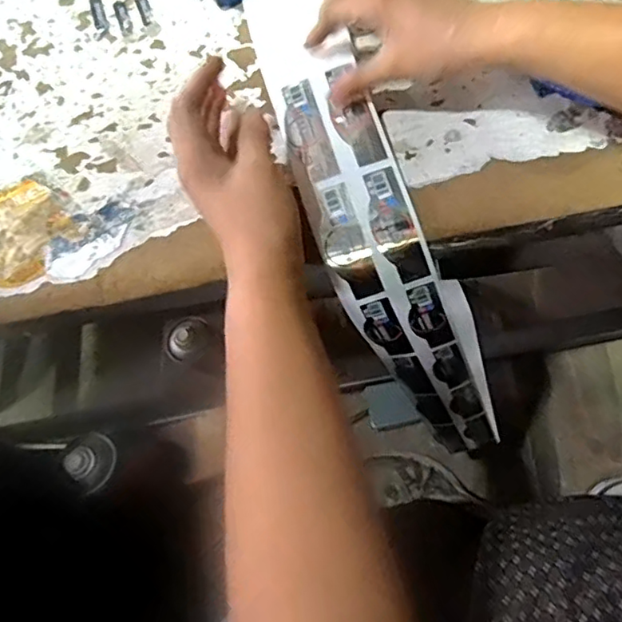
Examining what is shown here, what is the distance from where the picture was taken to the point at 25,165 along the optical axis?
460 mm

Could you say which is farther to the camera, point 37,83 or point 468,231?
point 37,83

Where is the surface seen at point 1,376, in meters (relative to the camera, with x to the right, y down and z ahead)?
(-0.471, 0.088, 1.033)

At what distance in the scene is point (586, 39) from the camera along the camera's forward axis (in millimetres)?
304

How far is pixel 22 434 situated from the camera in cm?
90.5

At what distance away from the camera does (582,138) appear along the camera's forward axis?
38.1 cm

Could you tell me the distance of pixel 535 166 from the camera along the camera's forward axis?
0.386 metres

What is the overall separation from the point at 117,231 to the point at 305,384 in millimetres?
192

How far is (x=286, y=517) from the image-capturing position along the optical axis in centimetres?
28.5

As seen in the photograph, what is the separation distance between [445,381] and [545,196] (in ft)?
0.702

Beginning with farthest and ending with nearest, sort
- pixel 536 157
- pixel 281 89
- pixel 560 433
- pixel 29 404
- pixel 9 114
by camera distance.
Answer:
1. pixel 29 404
2. pixel 560 433
3. pixel 9 114
4. pixel 281 89
5. pixel 536 157

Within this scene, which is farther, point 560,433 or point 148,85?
point 560,433

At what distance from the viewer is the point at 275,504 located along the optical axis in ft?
0.939

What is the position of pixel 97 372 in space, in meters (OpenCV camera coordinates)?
(-0.358, 0.092, 1.117)

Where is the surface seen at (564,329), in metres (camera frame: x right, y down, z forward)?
(0.382, 0.026, 0.848)

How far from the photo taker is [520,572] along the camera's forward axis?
410 mm

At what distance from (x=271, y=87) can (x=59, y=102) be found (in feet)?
0.560

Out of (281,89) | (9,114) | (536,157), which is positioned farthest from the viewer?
(9,114)

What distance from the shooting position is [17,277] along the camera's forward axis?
1.413ft

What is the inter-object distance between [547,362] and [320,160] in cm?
60.3

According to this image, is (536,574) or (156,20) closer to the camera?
(536,574)

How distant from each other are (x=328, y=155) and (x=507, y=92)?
5.70 inches

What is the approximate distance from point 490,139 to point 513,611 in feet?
1.021
